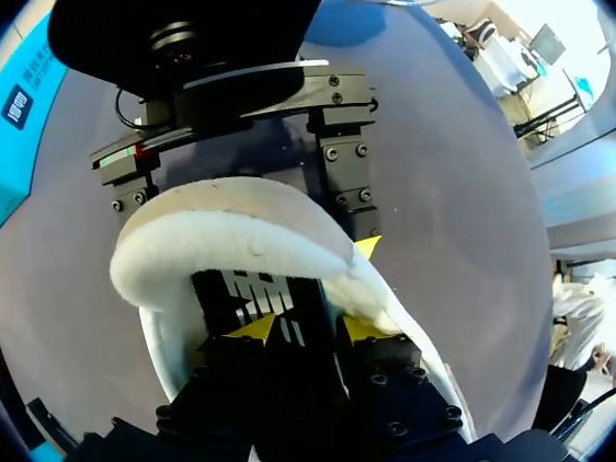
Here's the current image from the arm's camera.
hey which is further back, the spot at pixel (397, 402) or the black insole seen at (255, 296)
Tell me briefly. Looks like the black insole seen at (255, 296).
Which is nearest the camera out of the spot at pixel (170, 183) and the spot at pixel (352, 45)? Answer in a sentence. The nearer one is the spot at pixel (170, 183).
closer one? the spot at pixel (472, 146) / the spot at pixel (276, 143)
Answer in a sentence. The spot at pixel (276, 143) is closer.
What's the distance from my viewpoint to the spot at pixel (272, 151)? (in centimetres) Tell me briefly. Looks like 15.6 centimetres.
Camera distance of the spot at pixel (186, 45)? (in centimetres) Tell me briefly. Depth: 4.7 centimetres.
How far from the spot at pixel (397, 402) is the spot at pixel (186, 45)? (in centimetres) Tell me briefly. About 12.6 centimetres, straight-line.
Not the pixel distance, the real one: how far is the spot at pixel (352, 45) from the black insole seen at (255, 296)? (in centimetres) Answer in a sentence. My estimate is 25.1 centimetres.
